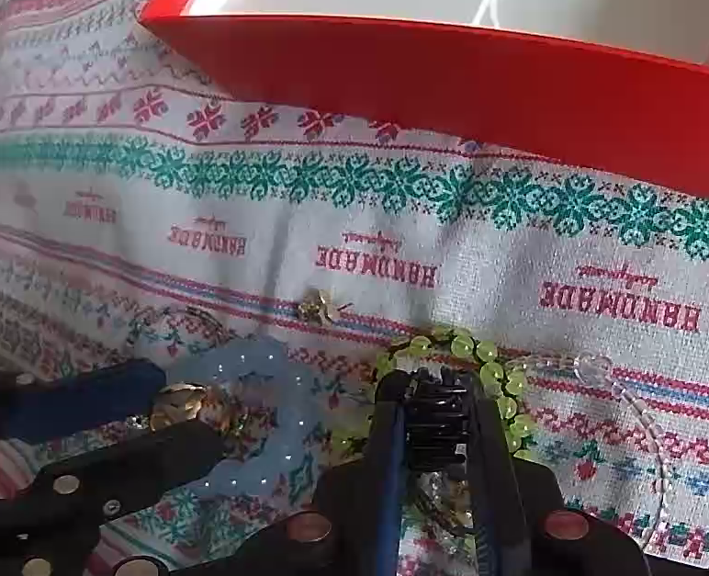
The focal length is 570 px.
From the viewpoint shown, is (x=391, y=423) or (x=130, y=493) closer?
(x=391, y=423)

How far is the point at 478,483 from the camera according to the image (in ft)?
0.303

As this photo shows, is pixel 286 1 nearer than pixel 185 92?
Yes

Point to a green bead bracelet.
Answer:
(493, 370)

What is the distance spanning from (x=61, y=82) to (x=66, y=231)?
89 mm

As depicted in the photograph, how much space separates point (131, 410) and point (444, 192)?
4.91 inches

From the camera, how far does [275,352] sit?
0.570 feet

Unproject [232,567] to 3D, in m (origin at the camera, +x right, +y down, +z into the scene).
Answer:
(-0.018, 0.039, 0.072)

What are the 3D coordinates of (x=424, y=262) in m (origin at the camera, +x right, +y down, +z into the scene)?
(0.019, -0.007, 0.156)

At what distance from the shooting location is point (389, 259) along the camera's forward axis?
0.162 m

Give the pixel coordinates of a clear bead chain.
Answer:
(629,410)

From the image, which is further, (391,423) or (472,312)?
(472,312)

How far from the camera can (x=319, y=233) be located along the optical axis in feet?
0.571

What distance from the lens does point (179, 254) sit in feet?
0.669

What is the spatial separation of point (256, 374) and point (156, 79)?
136 mm

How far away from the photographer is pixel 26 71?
0.907 feet

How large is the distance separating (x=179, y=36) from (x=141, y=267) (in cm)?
8.6

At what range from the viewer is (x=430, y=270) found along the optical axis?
155mm

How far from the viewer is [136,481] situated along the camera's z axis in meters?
0.135
